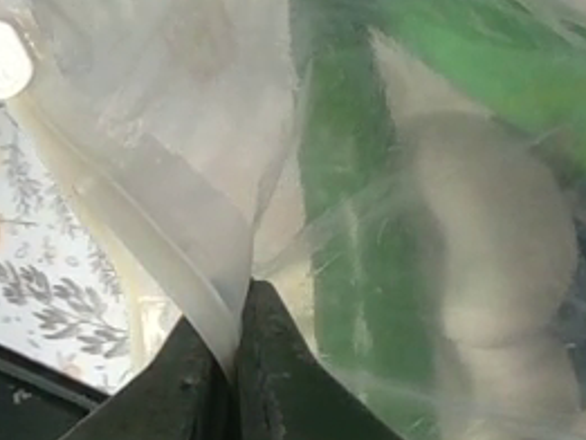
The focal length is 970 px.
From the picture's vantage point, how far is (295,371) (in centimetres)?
10.5

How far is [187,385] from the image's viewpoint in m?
0.100

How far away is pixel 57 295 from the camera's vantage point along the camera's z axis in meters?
0.526

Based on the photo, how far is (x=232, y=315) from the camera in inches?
4.98

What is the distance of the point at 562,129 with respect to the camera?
0.926 ft

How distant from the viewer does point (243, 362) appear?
0.110 m
